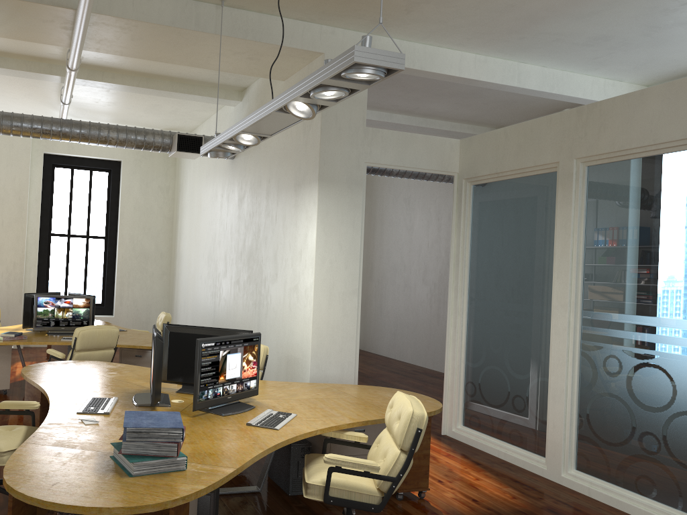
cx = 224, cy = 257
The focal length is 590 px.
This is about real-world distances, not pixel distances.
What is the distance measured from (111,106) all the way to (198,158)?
75.2 inches

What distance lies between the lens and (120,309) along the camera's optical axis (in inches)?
495

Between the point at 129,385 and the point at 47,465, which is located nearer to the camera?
the point at 47,465

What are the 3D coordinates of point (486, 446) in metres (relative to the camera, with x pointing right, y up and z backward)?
(2.74, -1.99, -6.24)

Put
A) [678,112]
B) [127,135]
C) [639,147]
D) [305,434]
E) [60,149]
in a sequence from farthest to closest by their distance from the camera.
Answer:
[60,149]
[127,135]
[639,147]
[678,112]
[305,434]

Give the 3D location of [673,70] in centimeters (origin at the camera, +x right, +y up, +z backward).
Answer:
(540, 225, -715)

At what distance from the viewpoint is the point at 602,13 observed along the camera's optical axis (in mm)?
5764

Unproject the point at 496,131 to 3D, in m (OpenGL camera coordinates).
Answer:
(2.90, 1.34, -6.33)

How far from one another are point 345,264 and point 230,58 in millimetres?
2627

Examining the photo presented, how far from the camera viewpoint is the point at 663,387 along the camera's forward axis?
4.61m

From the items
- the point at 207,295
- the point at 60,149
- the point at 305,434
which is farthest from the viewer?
the point at 60,149

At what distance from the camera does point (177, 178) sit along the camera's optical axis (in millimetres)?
12730

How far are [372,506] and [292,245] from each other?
3666 mm

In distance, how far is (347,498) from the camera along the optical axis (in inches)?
143

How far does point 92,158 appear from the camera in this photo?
12563mm

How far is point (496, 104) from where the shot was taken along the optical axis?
8.93 meters

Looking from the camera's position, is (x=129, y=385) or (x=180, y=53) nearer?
(x=129, y=385)

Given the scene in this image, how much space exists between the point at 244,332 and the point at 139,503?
2398mm

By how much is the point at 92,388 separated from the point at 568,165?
4.70 metres

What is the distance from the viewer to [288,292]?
6905 mm

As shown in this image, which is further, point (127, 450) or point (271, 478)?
point (271, 478)

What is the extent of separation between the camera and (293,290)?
22.3ft

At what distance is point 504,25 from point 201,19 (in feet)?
10.2
